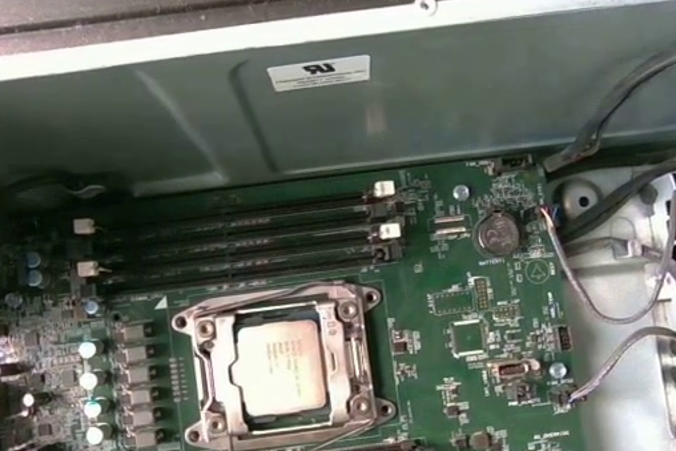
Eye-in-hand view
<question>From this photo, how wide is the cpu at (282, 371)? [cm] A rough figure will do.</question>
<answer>4</answer>
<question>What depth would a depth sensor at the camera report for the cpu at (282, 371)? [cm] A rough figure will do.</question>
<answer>25</answer>
